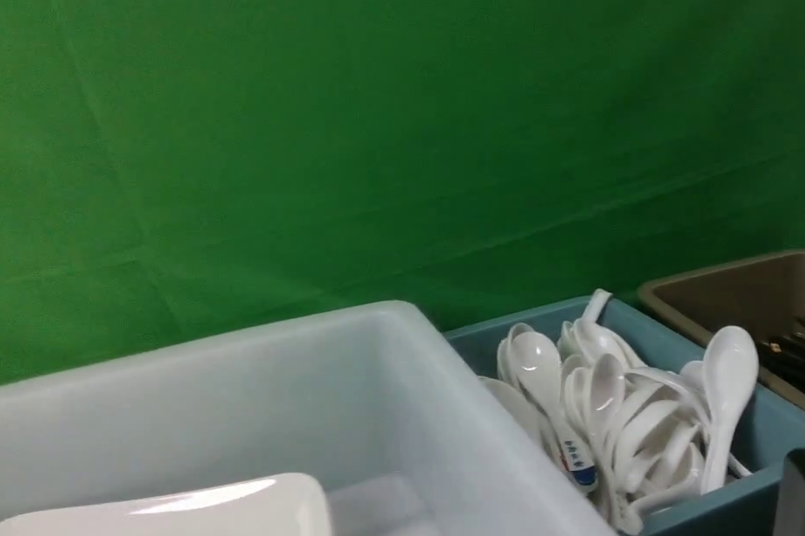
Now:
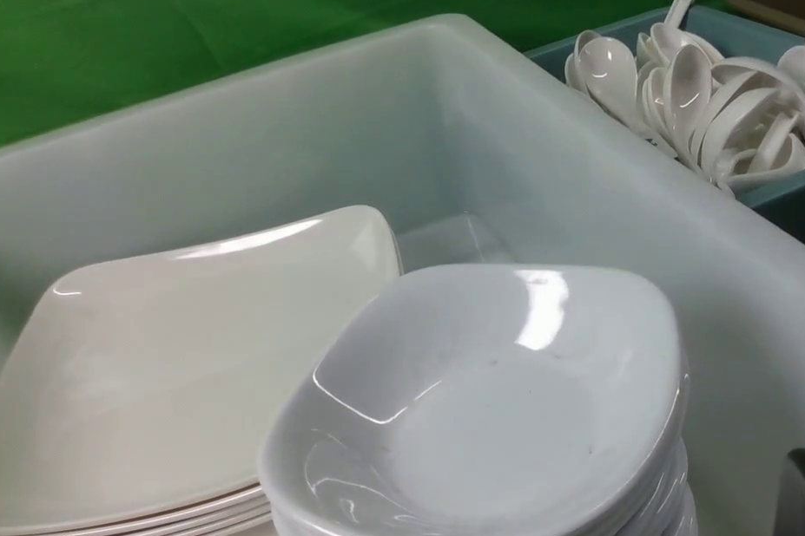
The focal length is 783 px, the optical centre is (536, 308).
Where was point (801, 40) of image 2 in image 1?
[700, 354]
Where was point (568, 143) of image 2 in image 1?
[498, 465]
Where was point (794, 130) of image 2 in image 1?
[694, 439]
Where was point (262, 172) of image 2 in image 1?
[208, 434]
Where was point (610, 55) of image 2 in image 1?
[538, 351]
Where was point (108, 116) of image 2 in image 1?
[70, 379]
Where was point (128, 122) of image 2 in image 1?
[89, 389]
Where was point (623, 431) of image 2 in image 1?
out of view
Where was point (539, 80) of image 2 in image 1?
[477, 395]
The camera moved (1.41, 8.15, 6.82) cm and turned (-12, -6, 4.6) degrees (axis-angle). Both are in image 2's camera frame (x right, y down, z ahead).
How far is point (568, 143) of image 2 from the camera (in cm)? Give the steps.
In image 1: (498, 465)
Lens distortion: small
Without the rotation = (498, 465) rotated by (12, 6, -4.6) degrees = (586, 298)
Shift in y = 298 - 143 = 155 px
Pixels from centre = 298 - 308 = -10 px
Depth = (focal length * move down - pixels from centre * move ahead) / shift = (783 * 8.15 - (-10) * 6.82) / 155 = (6381.45 - (-68.2)) / 155 = 6449.65 / 155 = 41.6 cm
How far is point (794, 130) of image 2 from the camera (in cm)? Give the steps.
In image 1: (694, 439)
Lens distortion: small
Without the rotation = (694, 439) rotated by (12, 6, -4.6) degrees = (783, 259)
Shift in y = 259 - 130 = 129 px
Pixels from centre = 259 - 308 = -49 px
Depth = (focal length * move down - pixels from centre * move ahead) / shift = (783 * 8.15 - (-49) * 6.82) / 129 = (6381.45 - (-334.18)) / 129 = 6715.63 / 129 = 52.1 cm
